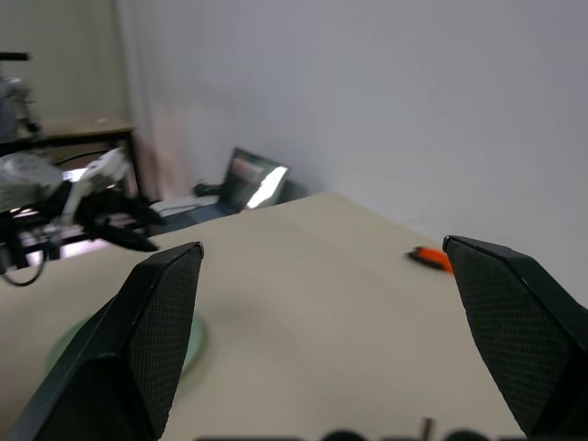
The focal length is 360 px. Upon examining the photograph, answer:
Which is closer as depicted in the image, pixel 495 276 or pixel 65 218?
pixel 495 276

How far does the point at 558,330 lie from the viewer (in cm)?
6.2

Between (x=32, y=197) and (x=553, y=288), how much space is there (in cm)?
47.2

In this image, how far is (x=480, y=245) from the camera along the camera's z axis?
0.291ft

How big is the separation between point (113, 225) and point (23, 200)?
95 millimetres

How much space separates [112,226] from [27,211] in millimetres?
90

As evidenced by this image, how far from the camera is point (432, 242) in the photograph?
733 millimetres

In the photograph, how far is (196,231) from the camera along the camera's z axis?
0.789 meters

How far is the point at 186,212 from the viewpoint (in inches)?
45.42

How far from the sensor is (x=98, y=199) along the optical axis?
0.432 m

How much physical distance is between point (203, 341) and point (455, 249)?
456 mm

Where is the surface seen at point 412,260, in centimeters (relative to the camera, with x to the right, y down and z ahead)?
(23.4, 7.7, 70.0)

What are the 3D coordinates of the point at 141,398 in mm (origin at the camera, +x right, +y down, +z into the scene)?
(-27, 32, 64)

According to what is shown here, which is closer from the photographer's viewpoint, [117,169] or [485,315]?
[485,315]

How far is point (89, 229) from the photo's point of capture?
0.429 m

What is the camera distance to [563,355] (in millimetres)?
61

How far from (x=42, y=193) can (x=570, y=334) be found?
1.552ft

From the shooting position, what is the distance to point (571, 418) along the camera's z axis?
0.202ft

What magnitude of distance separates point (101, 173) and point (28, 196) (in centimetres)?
7.8

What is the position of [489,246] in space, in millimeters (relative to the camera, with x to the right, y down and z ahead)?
(48, 6, 87)
